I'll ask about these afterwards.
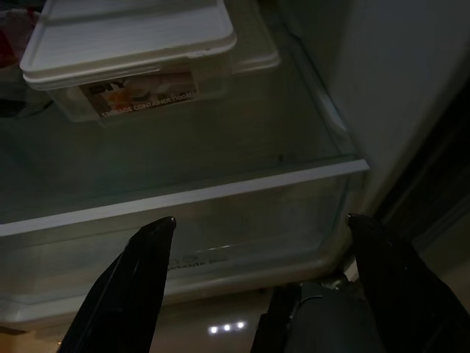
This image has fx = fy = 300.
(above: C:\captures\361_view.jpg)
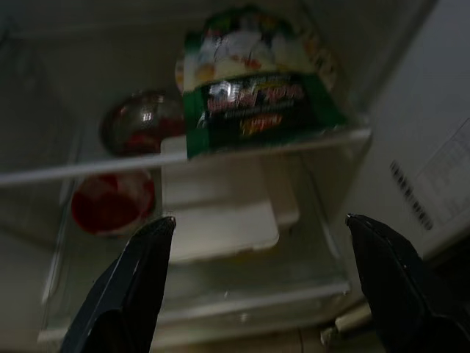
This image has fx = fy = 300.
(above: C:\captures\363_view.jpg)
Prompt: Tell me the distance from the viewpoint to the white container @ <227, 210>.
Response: approx. 378mm

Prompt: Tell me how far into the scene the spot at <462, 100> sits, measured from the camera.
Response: approx. 170mm

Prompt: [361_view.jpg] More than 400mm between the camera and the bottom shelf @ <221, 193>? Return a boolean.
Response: false

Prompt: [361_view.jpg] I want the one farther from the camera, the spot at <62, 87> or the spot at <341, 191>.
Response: the spot at <341, 191>

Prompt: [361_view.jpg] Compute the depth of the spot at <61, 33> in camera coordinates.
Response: approx. 225mm

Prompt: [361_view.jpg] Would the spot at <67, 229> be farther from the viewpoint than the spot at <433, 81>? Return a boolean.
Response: true

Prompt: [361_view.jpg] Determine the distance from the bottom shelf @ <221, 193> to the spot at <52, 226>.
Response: approx. 145mm

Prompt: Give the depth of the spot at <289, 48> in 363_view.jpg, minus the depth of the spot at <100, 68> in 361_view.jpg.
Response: 108mm

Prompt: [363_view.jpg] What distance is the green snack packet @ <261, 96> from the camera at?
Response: approx. 269mm

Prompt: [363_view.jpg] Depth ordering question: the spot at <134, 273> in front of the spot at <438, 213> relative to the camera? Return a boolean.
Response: true

